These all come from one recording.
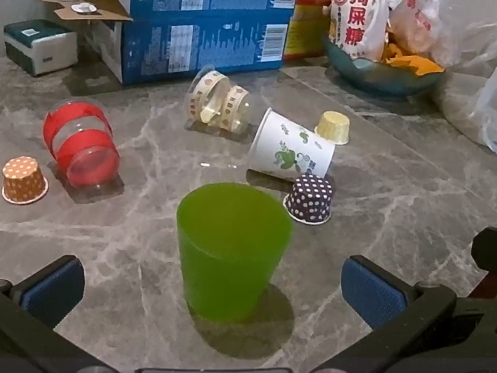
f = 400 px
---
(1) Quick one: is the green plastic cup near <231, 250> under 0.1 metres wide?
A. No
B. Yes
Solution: B
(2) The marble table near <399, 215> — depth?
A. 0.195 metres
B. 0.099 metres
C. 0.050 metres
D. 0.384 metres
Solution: D
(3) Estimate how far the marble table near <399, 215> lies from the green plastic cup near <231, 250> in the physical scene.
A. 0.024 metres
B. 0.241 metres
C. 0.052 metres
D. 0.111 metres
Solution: B
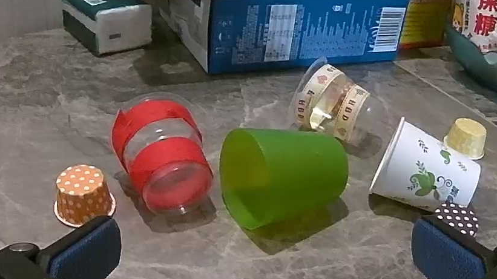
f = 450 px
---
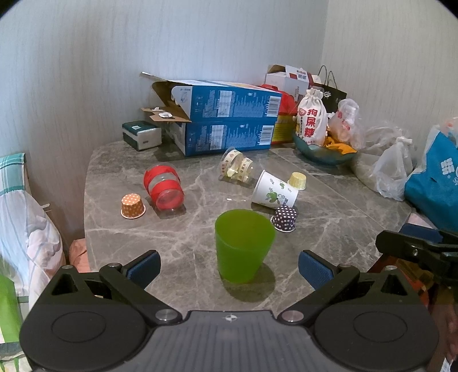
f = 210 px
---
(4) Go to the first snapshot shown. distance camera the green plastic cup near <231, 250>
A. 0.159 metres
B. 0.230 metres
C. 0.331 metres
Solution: B
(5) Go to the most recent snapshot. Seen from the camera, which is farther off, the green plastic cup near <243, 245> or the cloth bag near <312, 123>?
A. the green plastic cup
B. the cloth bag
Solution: B
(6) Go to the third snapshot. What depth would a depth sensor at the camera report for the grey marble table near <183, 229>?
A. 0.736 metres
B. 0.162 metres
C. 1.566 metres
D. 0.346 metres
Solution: D
